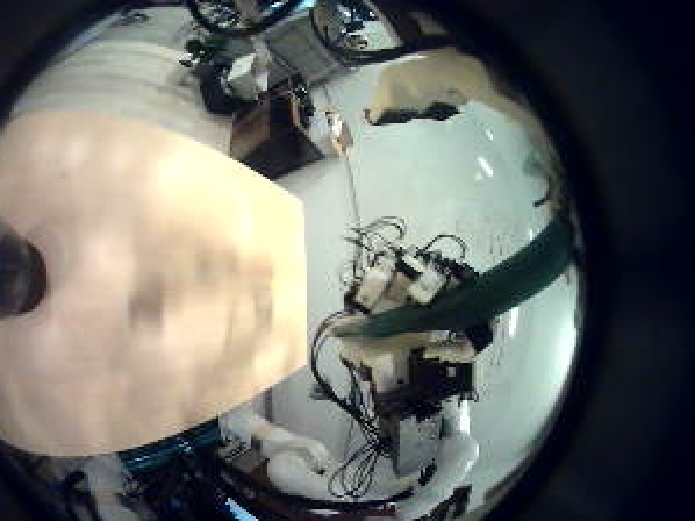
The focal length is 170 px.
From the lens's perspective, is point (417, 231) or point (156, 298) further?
point (417, 231)

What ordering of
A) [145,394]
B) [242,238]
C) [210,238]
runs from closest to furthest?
[145,394] < [210,238] < [242,238]

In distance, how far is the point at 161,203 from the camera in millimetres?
213

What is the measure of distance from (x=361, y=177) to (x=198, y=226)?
3.814 ft

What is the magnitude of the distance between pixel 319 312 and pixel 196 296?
3.240 feet

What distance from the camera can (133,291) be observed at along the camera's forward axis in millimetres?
143

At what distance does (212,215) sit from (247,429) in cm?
61.4

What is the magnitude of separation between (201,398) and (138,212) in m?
0.451

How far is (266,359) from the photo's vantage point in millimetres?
456

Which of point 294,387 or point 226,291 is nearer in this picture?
point 226,291

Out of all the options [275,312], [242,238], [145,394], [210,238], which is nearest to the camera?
[145,394]

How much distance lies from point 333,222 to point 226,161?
0.907 m

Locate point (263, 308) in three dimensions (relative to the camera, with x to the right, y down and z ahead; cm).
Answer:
(-25.1, 14.8, 48.0)

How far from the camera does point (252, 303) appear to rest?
43.5cm

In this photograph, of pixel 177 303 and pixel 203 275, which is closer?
pixel 177 303

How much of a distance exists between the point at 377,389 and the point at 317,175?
1.489m

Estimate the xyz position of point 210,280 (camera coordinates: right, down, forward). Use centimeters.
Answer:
(-31.0, 4.0, 31.4)

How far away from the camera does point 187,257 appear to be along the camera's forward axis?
10.37 inches

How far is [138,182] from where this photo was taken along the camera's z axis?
0.525 ft

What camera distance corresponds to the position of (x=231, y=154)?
3.763 feet

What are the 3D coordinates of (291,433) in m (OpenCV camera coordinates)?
(-0.099, 0.463, 0.315)

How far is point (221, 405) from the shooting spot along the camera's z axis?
268 millimetres

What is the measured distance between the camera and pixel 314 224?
1.315 m
